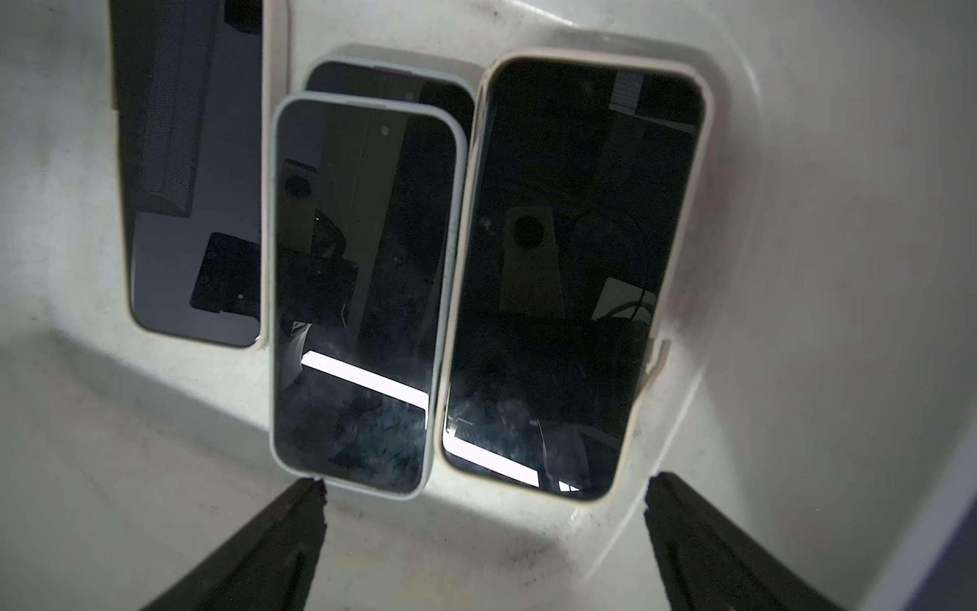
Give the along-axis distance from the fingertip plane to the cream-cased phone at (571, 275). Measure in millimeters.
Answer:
Estimated 57 mm.
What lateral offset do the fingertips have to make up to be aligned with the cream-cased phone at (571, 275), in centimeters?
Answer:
Around 3.2 cm right.
